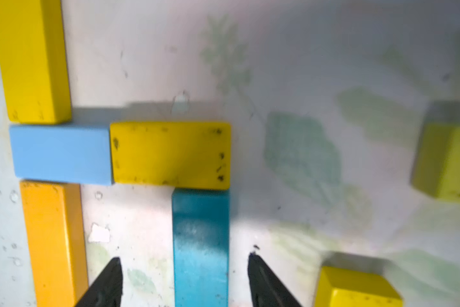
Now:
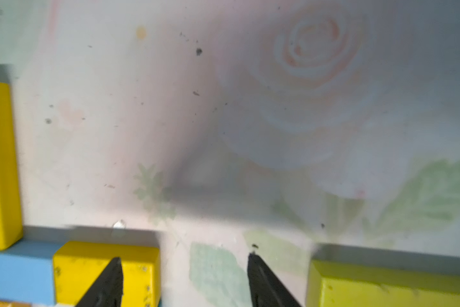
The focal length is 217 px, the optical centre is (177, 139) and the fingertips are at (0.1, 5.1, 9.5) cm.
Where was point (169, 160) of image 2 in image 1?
[245, 7]
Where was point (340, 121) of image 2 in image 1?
out of view
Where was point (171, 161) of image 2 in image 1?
[249, 9]
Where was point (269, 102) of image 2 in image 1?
out of view
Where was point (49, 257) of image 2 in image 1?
[106, 127]
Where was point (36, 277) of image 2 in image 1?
[91, 151]
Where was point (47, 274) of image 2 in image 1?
[103, 147]
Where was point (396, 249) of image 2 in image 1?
out of view
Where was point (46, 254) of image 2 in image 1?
[101, 125]
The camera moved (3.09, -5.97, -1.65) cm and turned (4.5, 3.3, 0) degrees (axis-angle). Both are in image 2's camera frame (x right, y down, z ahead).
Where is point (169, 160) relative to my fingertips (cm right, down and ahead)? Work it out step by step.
In image 1: (245, 7)
Lens distortion: small
Corrected for the turn = (245, 7) rotated by (-4.5, -3.3, 0) degrees = (229, 31)
Disparity in y = 31 - 160 = -129 px
Pixels from centre = 31 - 139 = -108 px
Depth = (focal length * move down - pixels from centre * move ahead) / disparity = (217 * (-5.97) - (-108) * (-1.65)) / (-129) = (-1295.49 - 178.2) / (-129) = -1473.69 / (-129) = 11.4 cm
Right of the camera = (x - centre x) * depth / focal length = (169 - 177) * 11.4 / 217 = -0.4 cm
Down from the camera = (y - centre y) * depth / focal length = (160 - 139) * 11.4 / 217 = 1.1 cm
Offset = (right, down, depth) - fingertips = (-0.4, 1.1, 11.4) - (0.1, 5.1, 9.5) = (-0.5, -4.0, 1.9) cm
Is that point where the fingertips would close? no
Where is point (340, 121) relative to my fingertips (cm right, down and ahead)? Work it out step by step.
In image 1: out of view, so can't triangulate
Depth by eye: about 10.9 cm
Right of the camera = (x - centre x) * depth / focal length = (340 - 177) * 10.9 / 217 = 8.2 cm
Down from the camera = (y - centre y) * depth / focal length = (121 - 139) * 10.9 / 217 = -0.9 cm
Offset = (right, down, depth) - fingertips = (8.2, -0.9, 10.9) - (0.1, 5.1, 9.5) = (8.1, -6.0, 1.4) cm
Is that point where the fingertips would close? no
